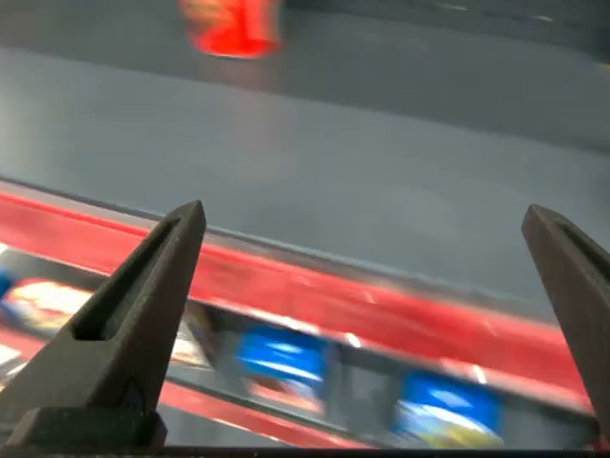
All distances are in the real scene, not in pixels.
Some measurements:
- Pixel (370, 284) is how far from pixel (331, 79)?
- about 19 cm
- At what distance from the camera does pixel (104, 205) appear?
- about 26 cm
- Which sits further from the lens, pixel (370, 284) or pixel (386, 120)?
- pixel (386, 120)
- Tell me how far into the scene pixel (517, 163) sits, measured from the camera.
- about 27 cm
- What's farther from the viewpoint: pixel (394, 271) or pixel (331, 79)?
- pixel (331, 79)
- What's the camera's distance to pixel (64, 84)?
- about 34 cm
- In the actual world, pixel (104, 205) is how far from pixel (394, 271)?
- about 18 cm
